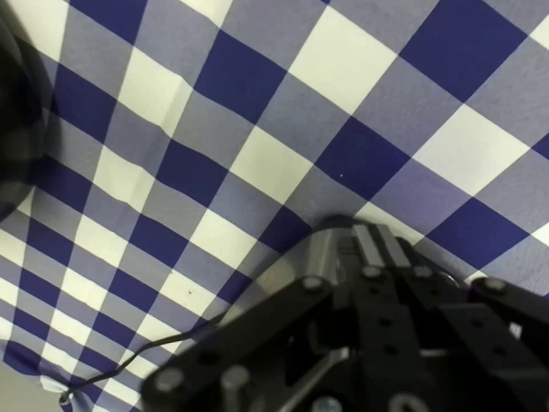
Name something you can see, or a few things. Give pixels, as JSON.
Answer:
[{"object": "cord", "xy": [143, 347]}]

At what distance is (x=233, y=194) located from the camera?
1.017 ft

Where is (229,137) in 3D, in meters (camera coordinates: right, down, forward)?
(-0.030, -0.046, 0.284)

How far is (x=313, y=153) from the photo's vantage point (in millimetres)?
272

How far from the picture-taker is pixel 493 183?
9.81 inches

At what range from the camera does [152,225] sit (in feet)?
1.158

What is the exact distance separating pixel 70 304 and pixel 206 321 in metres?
0.163

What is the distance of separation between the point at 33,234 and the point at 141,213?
136 mm

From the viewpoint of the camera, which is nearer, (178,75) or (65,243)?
(178,75)

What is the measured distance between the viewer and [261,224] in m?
0.318

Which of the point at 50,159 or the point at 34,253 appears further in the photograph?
the point at 34,253

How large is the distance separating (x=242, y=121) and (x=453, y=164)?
13.5 cm

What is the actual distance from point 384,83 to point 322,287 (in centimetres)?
15.8

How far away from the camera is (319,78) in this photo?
0.246 m

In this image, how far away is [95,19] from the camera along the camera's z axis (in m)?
0.267

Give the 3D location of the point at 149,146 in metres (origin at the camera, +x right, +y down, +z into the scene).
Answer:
(-0.090, -0.043, 0.307)

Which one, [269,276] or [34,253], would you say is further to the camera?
[34,253]

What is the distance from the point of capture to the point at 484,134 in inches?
9.27
